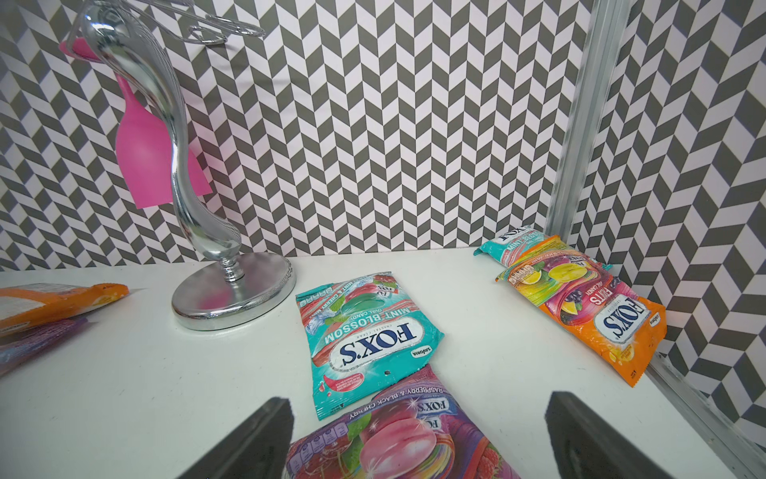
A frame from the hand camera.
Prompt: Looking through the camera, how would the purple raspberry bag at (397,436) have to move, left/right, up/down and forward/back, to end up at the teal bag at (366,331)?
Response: left by 0.034 meters, up by 0.041 meters, forward by 0.100 meters

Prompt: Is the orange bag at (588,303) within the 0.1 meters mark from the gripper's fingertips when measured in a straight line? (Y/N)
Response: N

